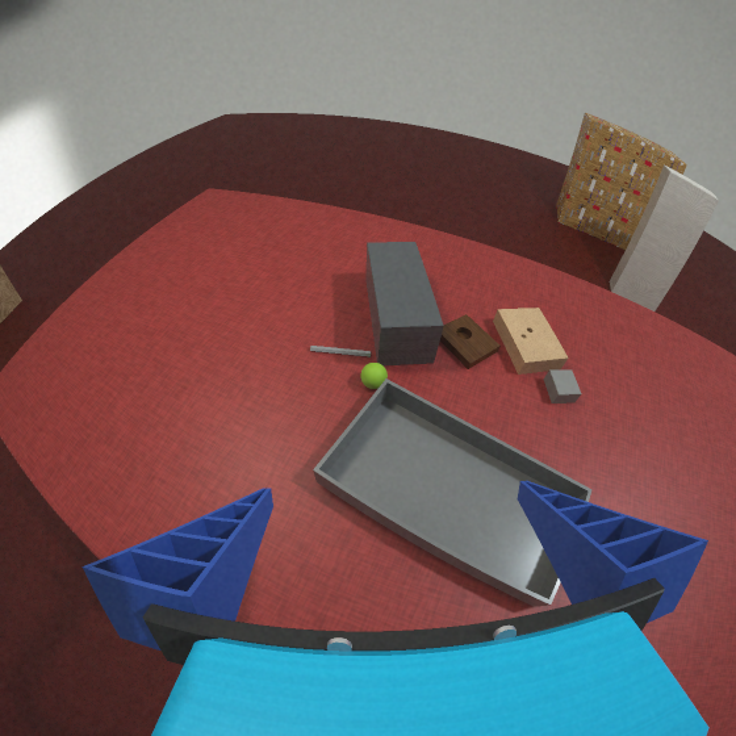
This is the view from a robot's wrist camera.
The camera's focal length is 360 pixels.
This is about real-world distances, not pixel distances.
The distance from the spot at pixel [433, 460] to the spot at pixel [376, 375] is 10.8cm.
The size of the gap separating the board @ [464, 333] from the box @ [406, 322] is 1.0cm.
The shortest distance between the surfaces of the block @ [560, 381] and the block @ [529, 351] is 1.2cm.
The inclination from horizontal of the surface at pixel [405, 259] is 0 degrees.
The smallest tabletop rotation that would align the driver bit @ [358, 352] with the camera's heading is 86 degrees.
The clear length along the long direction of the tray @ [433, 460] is 23.8cm.
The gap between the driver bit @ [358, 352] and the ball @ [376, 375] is 2.4cm.
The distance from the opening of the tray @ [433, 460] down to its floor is 2.9cm.
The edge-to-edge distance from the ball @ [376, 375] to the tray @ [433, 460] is 0.5cm.
